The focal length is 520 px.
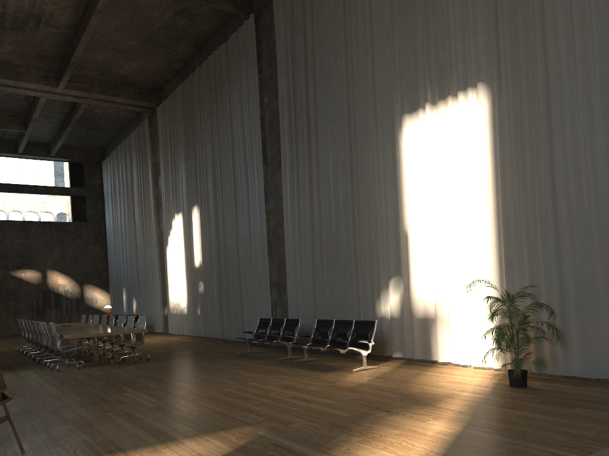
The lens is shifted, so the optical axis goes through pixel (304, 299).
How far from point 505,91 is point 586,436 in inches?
208

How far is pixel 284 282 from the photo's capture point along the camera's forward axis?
43.4 feet

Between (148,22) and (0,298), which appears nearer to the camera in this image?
(148,22)

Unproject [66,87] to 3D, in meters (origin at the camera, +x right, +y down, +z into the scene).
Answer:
(-8.22, -7.29, 18.04)

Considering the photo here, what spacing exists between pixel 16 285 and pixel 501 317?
81.2 ft

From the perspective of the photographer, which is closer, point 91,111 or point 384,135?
point 384,135

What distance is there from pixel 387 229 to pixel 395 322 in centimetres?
174

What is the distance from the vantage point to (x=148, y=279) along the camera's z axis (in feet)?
71.0

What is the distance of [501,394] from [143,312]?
60.9 ft

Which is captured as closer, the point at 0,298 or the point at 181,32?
the point at 181,32

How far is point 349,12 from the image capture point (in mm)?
10372

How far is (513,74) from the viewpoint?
7527 millimetres

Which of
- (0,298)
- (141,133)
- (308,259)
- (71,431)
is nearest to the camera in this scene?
(71,431)

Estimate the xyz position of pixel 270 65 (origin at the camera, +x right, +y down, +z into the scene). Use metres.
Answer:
(-0.87, -5.93, 13.27)

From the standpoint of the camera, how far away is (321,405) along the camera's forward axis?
6.33 m

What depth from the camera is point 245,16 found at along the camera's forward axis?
46.6 ft

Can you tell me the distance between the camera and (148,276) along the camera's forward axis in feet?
71.0

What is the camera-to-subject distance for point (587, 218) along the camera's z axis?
6742 millimetres

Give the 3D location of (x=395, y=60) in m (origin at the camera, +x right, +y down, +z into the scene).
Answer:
(1.64, -4.31, 9.43)

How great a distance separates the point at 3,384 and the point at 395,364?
6.36 meters

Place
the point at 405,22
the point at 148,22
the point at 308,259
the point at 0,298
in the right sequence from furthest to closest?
the point at 0,298, the point at 148,22, the point at 308,259, the point at 405,22

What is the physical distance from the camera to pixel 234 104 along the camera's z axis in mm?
14664

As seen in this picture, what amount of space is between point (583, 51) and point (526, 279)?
119 inches
